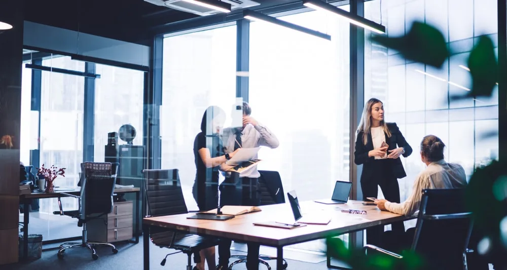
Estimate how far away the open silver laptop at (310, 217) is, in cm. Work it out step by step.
Endpoints: (286, 194), (329, 222)
Real size ≈ 29.7 cm
Size in pixels = √((329 - 286)² + (222 - 194)²) = 51 px
Focal length ≈ 470 px
Distance from the camera = focal length · real size / size in pixels = 470 · 29.7 / 51 = 273.7 cm
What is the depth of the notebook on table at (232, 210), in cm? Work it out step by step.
Endpoints: (203, 212), (261, 209)
Real size ≈ 39.5 cm
Size in pixels = √((261 - 203)² + (212 - 209)²) = 58 px
Distance from the camera = focal length · real size / size in pixels = 470 · 39.5 / 58 = 320.1 cm
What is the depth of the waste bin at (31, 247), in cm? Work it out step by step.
Endpoints: (30, 234), (30, 261)
Real size ≈ 28.7 cm
Size in pixels = 261 - 234 = 27 px
Distance from the camera = focal length · real size / size in pixels = 470 · 28.7 / 27 = 499.6 cm
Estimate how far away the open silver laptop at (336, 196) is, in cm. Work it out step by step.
Endpoints: (314, 200), (347, 200)
Real size ≈ 29.2 cm
Size in pixels = 347 - 314 = 33 px
Distance from the camera = focal length · real size / size in pixels = 470 · 29.2 / 33 = 415.9 cm
